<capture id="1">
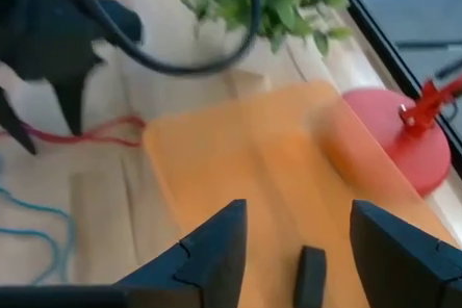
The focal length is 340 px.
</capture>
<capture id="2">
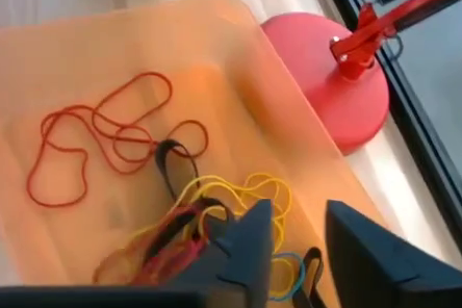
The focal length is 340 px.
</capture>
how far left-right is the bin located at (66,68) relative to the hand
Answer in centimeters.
left by 14.7 cm
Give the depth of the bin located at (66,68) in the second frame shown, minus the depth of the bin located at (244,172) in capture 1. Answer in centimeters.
-11.2 cm
